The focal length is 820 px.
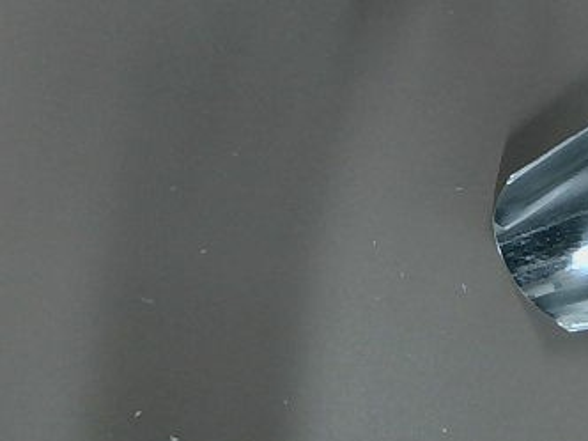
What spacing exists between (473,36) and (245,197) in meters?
0.122

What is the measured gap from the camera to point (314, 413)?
14.46 inches

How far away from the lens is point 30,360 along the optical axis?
14.91 inches

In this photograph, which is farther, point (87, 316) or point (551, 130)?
point (87, 316)

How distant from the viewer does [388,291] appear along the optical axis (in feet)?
1.177

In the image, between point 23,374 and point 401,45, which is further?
point 23,374

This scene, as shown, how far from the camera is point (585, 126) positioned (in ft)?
1.124

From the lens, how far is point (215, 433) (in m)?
0.373

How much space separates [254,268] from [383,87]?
97mm

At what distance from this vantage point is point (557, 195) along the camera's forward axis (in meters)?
0.334

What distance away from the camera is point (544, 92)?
34.3 centimetres

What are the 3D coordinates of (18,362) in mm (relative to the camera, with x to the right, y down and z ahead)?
(-119, 61, 379)

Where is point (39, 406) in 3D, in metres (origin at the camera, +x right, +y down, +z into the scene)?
(-0.109, 0.080, 0.380)

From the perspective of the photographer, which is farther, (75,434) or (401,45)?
(75,434)

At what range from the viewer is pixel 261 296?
0.365 m

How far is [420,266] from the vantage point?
356 millimetres

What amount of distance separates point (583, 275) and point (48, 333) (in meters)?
0.232

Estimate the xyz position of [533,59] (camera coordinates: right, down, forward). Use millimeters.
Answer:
(104, -69, 342)

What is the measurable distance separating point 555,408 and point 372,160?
134 mm

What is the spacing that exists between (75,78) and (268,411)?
0.550 ft

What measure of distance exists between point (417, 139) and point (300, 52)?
0.208 feet
